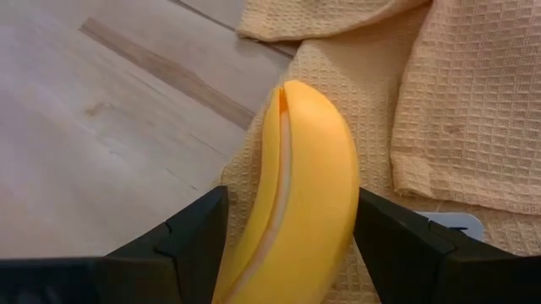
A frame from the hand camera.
Depth of the spot at pixel [253, 137] from the viewer?
A. 7.8 in
B. 4.4 in
Answer: B
The yellow banana near [295, 194] or the spot at pixel [215, 37], which one's closer?
A. the yellow banana near [295, 194]
B. the spot at pixel [215, 37]
Answer: A
Estimate the camera's range to the spot at pixel [392, 106].
A. 8.3 in
B. 2.6 in
C. 14.7 in
D. 4.7 in
Answer: D
Next: the spot at pixel [329, 212] or the spot at pixel [436, 49], which is closer to the camera?
A. the spot at pixel [329, 212]
B. the spot at pixel [436, 49]
Answer: A
The spot at pixel [26, 58] — depth?
A. 4.4 in
B. 6.5 in
Answer: B
Compute the depth of the spot at pixel [357, 221] in camera coordinates.
A. 13.5 in
B. 7.4 in
C. 4.1 in
Answer: C
Can you estimate how far the yellow banana near [295, 194] is from the spot at pixel [357, 221]?
A. 1.3 in
B. 0.7 in
Answer: A
